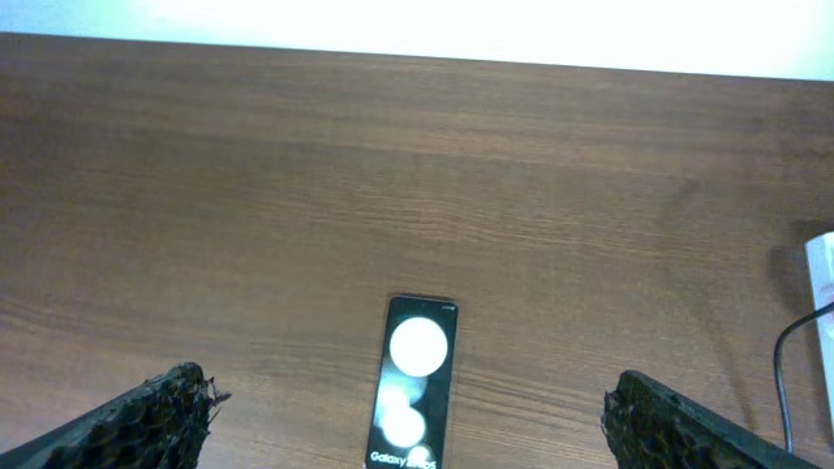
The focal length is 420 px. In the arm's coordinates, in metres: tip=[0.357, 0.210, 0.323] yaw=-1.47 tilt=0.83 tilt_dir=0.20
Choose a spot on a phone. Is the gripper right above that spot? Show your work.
Phone: at (407, 438)
Going straight down, the gripper lands at: (449, 404)
Gap right in the picture ≈ -0.040 m
Gap up in the picture ≈ -0.030 m
Picture right, in the arm's axes = (cos(yaw), sin(yaw)) = (cos(-1.47), sin(-1.47)) = (0.101, -0.995)
Picture up, in the arm's axes = (-sin(yaw), cos(yaw)) = (0.995, 0.101)
Move = gap right * picture right + gap up * picture up = -0.040 * (0.101, -0.995) + (-0.030) * (0.995, 0.101) = (-0.034, 0.037) m
New position = tip + move = (0.357, 0.210) + (-0.034, 0.037) = (0.323, 0.247) m
Distance to move = sqrt((-0.034)^2 + 0.037^2) = 0.050 m
Lined up (within 0.02 m)? 0.050 >= 0.02, so no
